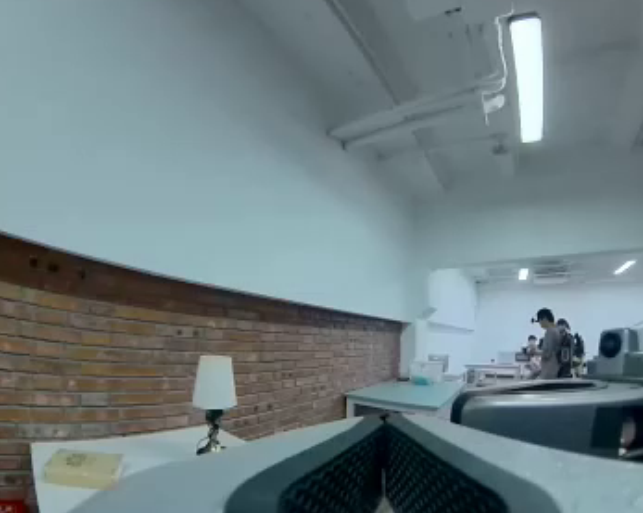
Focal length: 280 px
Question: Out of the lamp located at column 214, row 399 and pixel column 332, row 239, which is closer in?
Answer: The lamp located at column 214, row 399 is closer.

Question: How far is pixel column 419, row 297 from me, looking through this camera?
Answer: Depth: 3.15 m.

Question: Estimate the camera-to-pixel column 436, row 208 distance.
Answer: Looks like 3.32 m.

